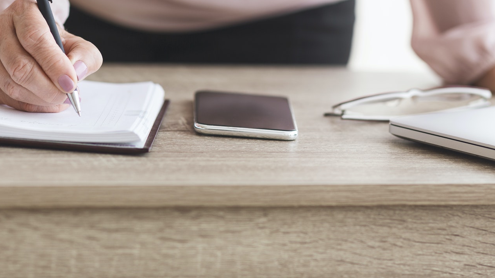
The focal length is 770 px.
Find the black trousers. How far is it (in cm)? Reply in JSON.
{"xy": [230, 41], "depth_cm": 97.6}
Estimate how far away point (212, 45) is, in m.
0.974
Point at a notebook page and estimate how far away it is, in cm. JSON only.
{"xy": [66, 124], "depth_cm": 53.8}
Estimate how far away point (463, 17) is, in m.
0.865
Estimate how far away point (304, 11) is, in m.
0.982
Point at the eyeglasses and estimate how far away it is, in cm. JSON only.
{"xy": [412, 102], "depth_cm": 73.4}
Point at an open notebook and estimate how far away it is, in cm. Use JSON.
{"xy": [9, 125], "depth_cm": 52.0}
